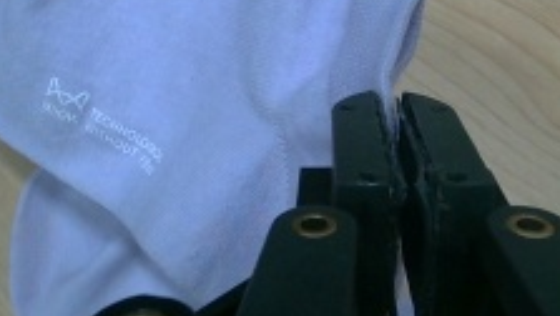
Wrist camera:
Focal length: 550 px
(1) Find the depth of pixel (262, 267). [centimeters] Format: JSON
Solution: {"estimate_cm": 6.4}
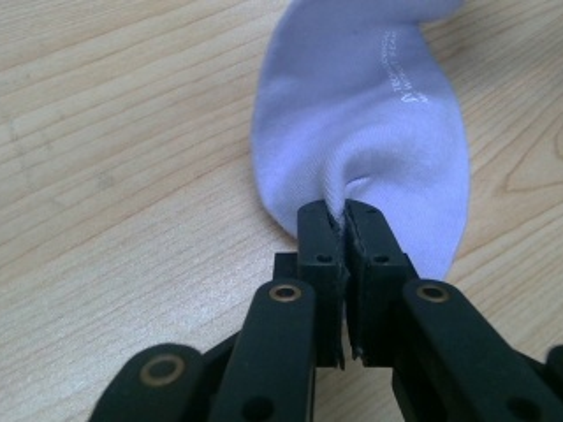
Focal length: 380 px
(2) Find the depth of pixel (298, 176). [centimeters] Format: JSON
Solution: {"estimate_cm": 10.2}
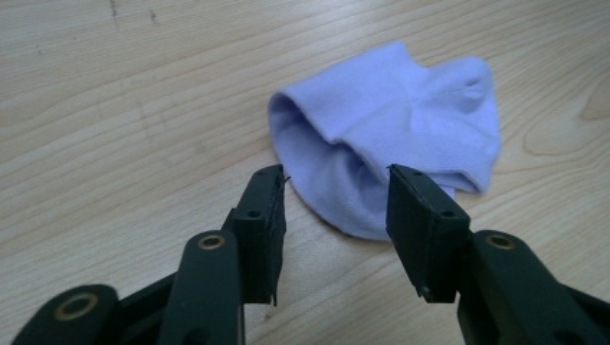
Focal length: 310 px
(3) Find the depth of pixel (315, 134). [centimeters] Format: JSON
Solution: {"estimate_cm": 14.0}
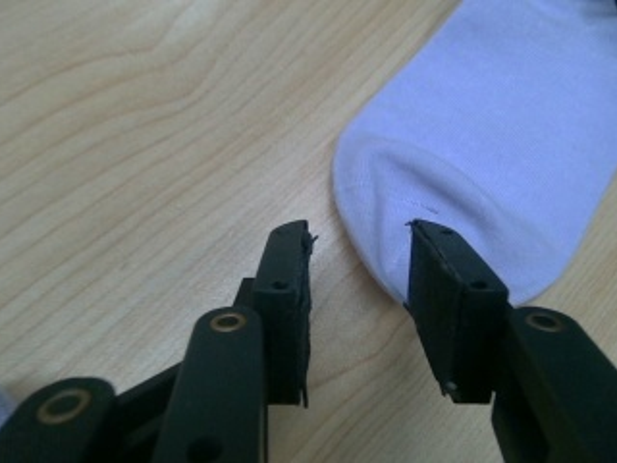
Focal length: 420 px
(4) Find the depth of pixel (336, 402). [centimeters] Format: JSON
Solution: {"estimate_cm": 11.4}
